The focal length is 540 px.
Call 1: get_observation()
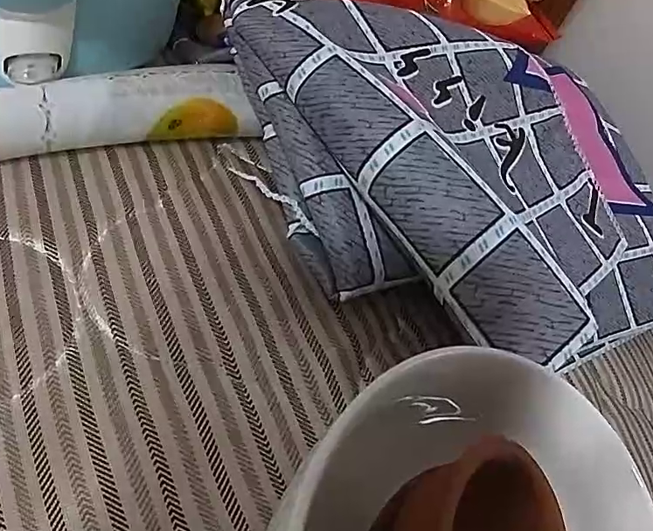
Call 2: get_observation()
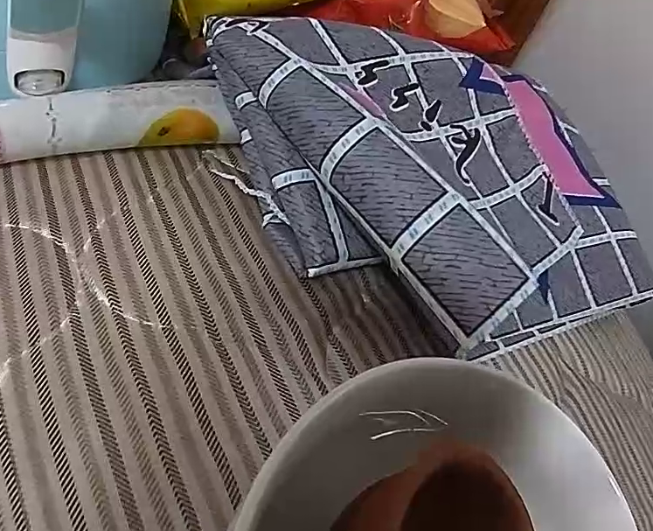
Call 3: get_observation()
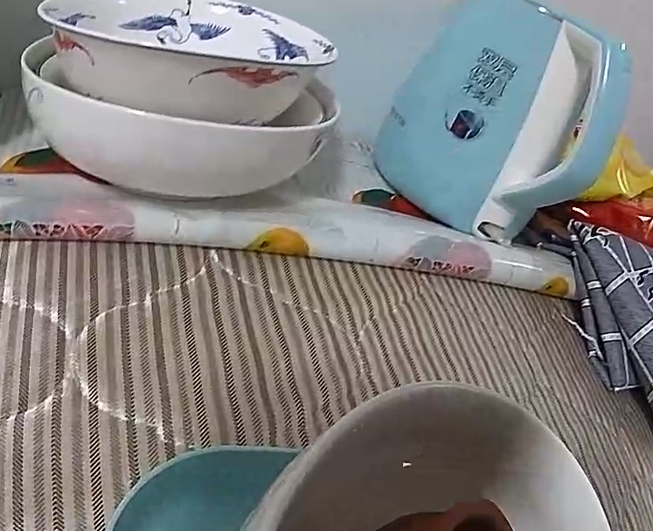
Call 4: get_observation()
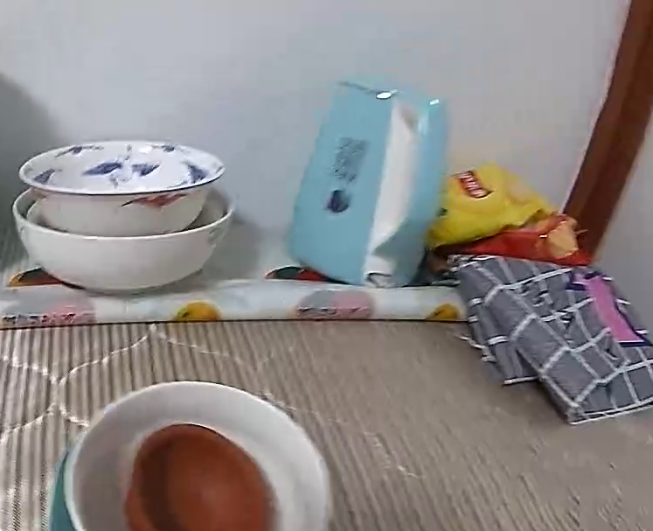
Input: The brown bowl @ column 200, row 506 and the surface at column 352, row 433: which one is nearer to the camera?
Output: the brown bowl @ column 200, row 506
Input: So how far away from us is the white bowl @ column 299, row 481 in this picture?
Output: 9.8 inches
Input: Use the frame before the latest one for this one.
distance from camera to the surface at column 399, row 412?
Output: 4.8 inches
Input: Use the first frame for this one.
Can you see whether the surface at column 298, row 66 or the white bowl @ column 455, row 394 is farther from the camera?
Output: the surface at column 298, row 66
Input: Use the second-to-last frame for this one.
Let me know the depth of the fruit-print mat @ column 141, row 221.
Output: 10.9 inches
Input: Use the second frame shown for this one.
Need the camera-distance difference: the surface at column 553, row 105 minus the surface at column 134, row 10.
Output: 5.0 inches
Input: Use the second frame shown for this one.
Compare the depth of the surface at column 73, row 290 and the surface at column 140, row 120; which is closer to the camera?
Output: the surface at column 73, row 290
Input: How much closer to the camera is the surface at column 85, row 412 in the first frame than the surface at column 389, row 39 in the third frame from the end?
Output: 5.5 inches
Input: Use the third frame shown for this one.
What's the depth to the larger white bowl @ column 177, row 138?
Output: 9.8 inches
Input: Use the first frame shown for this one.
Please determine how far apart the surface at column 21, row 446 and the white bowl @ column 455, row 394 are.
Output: 4.6 inches
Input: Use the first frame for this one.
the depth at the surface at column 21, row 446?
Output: 4.8 inches
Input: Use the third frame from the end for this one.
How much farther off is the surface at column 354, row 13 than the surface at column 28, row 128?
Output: 5.2 inches
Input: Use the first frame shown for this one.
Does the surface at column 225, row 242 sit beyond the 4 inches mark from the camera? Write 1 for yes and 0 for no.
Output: 1
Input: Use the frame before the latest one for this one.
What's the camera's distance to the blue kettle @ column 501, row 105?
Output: 14.6 inches
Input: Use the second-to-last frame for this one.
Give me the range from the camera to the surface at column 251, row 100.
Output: 10.8 inches
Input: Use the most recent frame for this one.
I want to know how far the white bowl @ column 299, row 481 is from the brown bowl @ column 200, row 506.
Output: 2.0 inches
